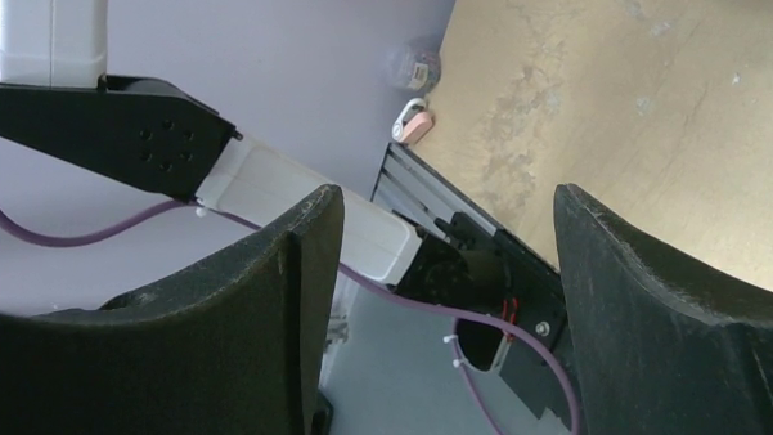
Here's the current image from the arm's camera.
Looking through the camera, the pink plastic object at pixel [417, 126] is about 75.0 centimetres away.
